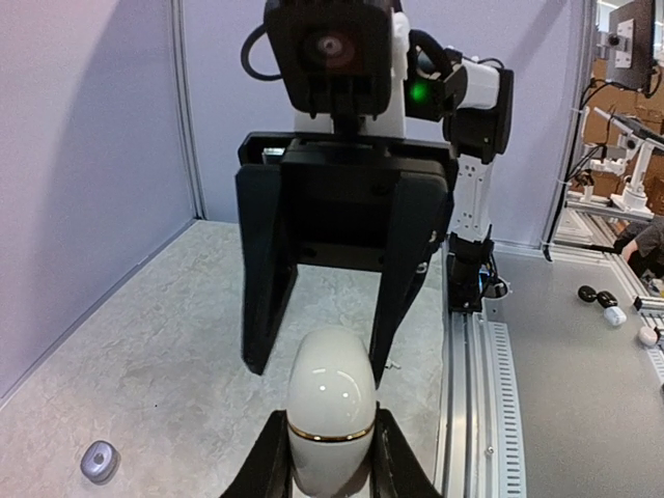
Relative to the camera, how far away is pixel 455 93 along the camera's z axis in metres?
0.250

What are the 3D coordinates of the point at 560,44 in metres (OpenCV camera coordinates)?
(0.524, -0.453, 0.591)

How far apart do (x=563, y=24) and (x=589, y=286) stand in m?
0.621

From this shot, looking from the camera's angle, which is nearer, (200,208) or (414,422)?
(414,422)

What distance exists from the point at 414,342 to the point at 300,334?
20.1 cm

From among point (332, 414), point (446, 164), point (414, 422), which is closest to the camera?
point (332, 414)

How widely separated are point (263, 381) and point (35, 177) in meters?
0.563

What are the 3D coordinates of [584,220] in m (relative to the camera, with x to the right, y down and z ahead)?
(0.881, -0.083, 0.998)

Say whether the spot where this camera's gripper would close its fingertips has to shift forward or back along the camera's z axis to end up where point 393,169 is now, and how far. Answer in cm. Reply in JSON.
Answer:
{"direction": "forward", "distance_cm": 4.6}

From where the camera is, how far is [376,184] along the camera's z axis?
0.475ft

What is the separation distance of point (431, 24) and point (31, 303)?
1.018 meters

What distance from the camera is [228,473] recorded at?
380 mm

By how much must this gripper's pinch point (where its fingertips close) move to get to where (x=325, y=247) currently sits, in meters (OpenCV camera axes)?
(-0.002, -0.051, 0.085)

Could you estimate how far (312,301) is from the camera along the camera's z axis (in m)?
0.690

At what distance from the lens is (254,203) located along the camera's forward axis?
0.138 metres

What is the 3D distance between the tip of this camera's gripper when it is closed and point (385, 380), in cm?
46.3

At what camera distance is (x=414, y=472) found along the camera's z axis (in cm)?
6.3

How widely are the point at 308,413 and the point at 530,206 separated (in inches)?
35.79

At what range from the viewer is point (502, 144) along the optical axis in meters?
0.438

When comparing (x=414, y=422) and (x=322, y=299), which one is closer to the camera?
(x=414, y=422)

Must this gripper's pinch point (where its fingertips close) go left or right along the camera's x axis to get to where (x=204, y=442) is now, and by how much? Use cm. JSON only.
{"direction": "left", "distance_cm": 17.3}

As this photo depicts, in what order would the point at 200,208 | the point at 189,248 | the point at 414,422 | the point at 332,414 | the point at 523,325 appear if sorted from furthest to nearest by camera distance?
the point at 200,208, the point at 189,248, the point at 523,325, the point at 414,422, the point at 332,414

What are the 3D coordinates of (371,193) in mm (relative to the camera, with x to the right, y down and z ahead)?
(18, -22, 148)

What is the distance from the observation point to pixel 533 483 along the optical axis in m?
0.339

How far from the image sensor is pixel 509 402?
459 mm

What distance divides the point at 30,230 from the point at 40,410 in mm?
328

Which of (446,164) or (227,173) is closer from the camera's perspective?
(446,164)
